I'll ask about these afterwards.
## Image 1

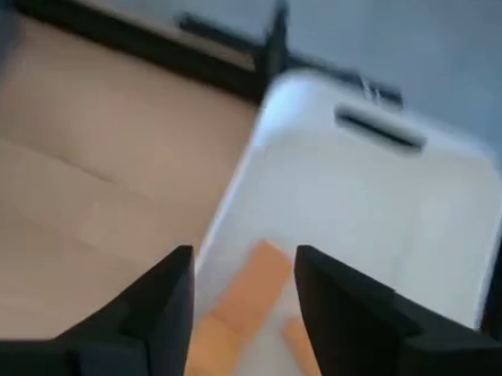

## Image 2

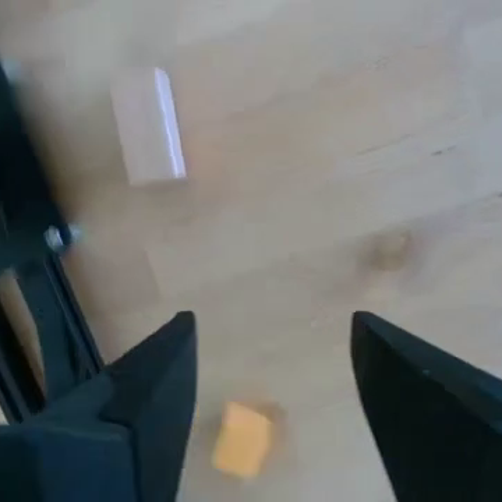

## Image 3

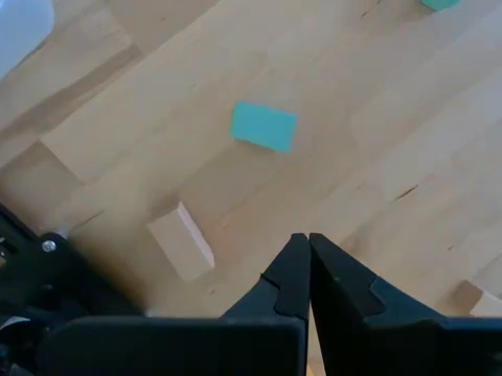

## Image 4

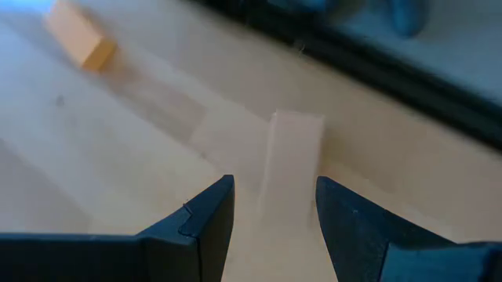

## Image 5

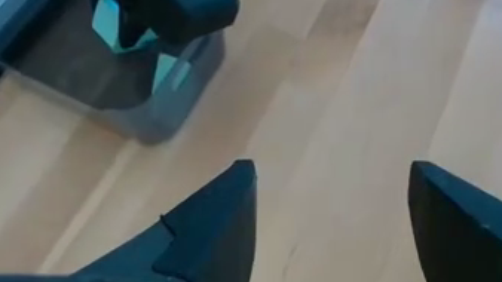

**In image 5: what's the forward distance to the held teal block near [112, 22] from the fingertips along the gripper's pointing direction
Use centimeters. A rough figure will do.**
That'd be 30 cm.

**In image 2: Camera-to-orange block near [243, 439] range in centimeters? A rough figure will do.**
About 31 cm from the camera.

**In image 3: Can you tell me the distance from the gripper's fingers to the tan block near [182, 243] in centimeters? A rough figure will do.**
About 20 cm from the tan block near [182, 243].

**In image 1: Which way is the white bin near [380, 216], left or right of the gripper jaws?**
Going by the photo, right.

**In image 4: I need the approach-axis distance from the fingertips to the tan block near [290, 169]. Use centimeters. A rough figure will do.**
5 cm along the approach axis.

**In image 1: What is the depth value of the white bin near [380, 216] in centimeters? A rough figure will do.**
Roughly 27 cm from the viewpoint.

